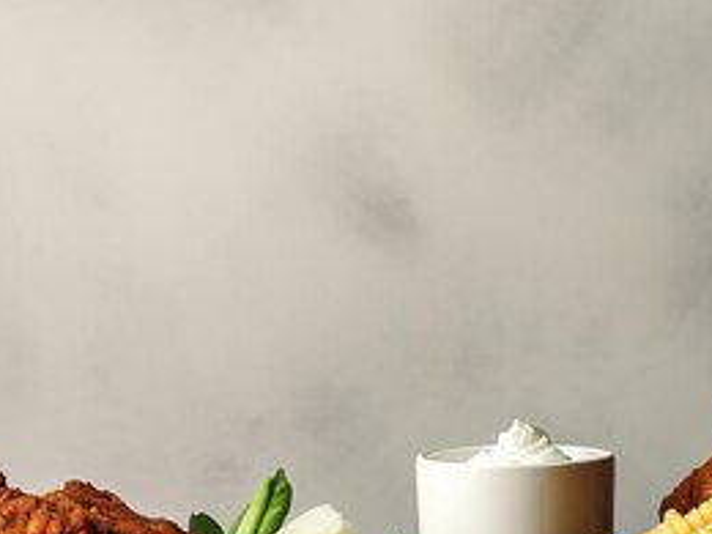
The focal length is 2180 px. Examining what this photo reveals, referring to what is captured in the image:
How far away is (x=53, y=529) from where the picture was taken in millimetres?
2113

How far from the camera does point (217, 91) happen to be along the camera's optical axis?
13.6ft

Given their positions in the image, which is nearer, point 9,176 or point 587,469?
point 587,469

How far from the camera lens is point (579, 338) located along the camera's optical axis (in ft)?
13.5

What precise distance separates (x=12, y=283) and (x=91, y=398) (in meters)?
0.27

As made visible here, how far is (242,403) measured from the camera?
4199mm

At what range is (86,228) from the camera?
4168 mm

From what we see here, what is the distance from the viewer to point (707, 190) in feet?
13.4

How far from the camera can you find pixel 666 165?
4091 mm

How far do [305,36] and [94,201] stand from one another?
509 mm

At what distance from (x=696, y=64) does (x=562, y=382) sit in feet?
2.13

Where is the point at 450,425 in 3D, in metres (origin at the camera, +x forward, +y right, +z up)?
(4.16, 0.18, -0.30)

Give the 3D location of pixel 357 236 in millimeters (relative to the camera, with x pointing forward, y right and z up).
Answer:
(4147, 3, 57)

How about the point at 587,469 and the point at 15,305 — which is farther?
the point at 15,305

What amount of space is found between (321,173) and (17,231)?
594mm

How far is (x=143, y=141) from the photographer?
4.14 m

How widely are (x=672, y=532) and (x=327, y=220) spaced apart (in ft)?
6.87

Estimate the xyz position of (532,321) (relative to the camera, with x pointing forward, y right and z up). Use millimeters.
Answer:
(4129, 336, -104)

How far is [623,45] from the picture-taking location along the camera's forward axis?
4.08 m

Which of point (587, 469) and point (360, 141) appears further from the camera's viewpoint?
point (360, 141)

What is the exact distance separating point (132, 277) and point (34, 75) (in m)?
0.43
